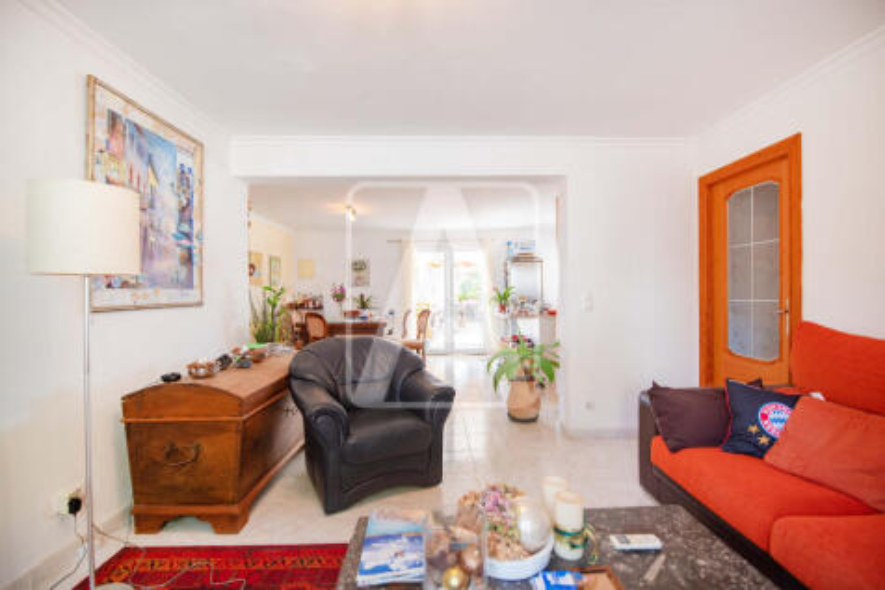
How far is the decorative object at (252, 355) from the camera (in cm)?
248.0
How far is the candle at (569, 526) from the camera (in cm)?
110.0
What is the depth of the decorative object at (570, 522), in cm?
110.0
